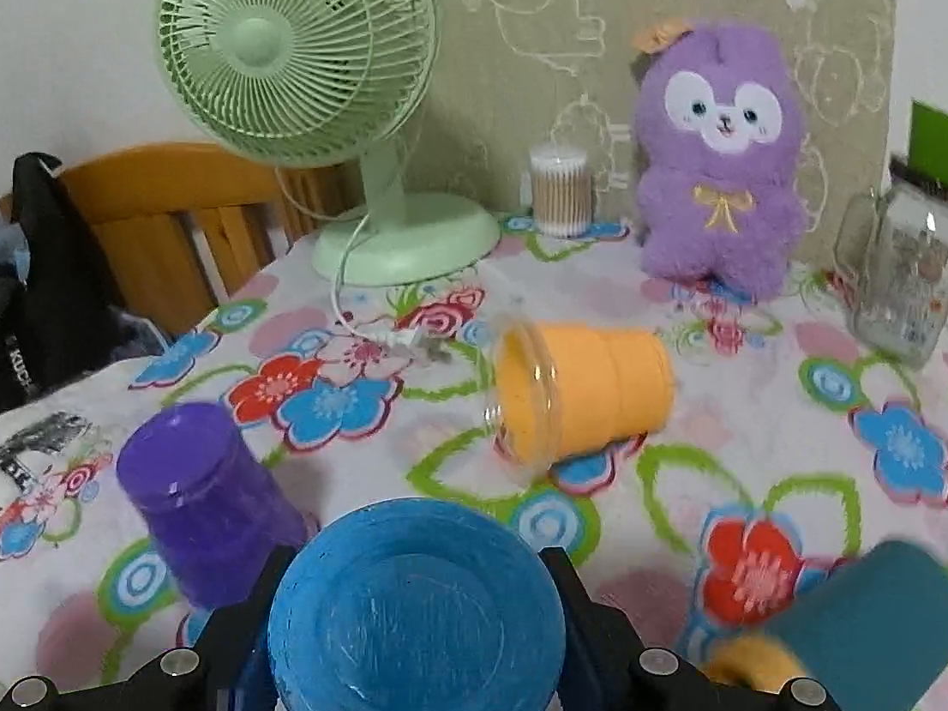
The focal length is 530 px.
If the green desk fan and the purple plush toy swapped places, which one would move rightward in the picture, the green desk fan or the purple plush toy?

the green desk fan

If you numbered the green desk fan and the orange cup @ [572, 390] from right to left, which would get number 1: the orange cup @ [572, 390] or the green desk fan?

the orange cup

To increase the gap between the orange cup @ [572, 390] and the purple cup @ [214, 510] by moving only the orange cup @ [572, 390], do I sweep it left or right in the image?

right

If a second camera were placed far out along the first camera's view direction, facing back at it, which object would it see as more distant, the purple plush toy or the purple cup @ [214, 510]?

the purple cup

